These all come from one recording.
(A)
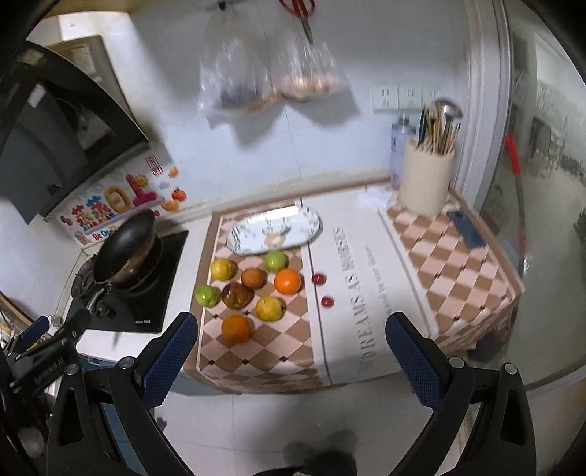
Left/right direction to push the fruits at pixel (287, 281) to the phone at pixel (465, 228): right.
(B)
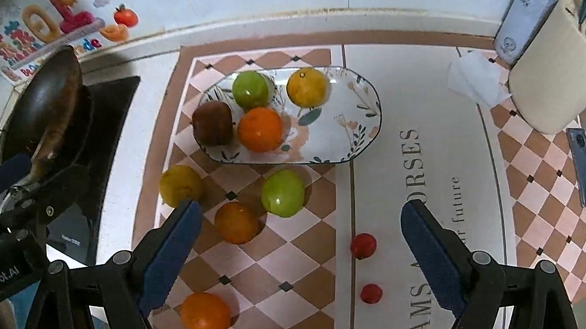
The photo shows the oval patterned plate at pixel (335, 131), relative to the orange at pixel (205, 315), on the right.
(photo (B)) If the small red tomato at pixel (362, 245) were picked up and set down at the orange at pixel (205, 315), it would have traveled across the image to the left.
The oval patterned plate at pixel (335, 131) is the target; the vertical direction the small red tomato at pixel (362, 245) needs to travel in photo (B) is up.
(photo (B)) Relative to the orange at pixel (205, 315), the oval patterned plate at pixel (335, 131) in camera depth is farther.
